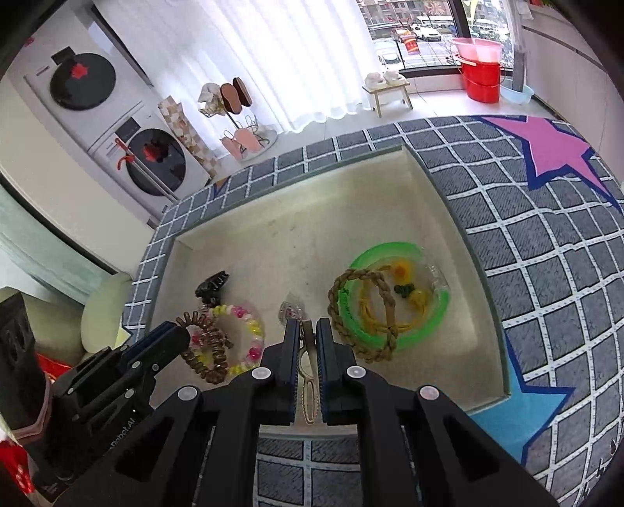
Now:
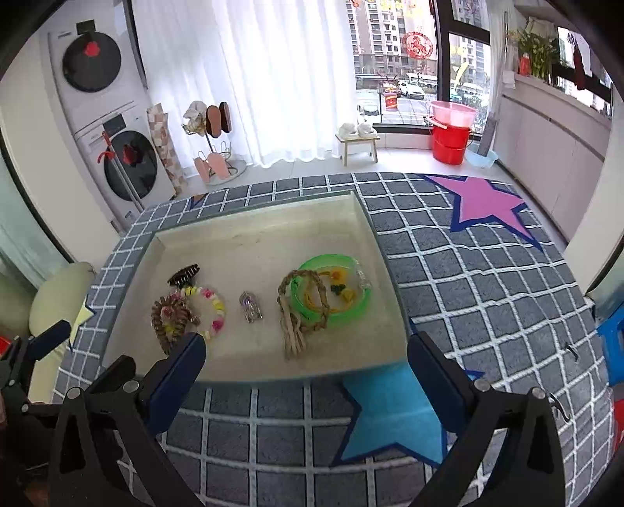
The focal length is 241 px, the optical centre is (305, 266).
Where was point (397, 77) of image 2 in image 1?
[408, 21]
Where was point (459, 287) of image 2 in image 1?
[552, 270]
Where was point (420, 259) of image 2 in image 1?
[503, 232]
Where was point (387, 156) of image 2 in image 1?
[421, 101]
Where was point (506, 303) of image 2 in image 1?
[599, 289]
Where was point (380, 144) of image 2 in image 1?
[410, 90]
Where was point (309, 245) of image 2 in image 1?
[360, 226]
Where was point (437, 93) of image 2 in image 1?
[456, 31]
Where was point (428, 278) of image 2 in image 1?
[515, 259]
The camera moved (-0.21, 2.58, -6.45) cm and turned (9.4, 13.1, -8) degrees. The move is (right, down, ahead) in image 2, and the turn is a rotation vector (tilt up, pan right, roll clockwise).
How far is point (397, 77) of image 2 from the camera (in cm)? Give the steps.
Match in image 1: (408, 21)
Lens distortion: too large to triangulate
Depth: about 129.2 cm
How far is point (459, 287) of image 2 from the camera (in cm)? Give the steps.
Match in image 1: (552, 270)
Lens distortion: too large to triangulate
Depth: about 20.6 cm
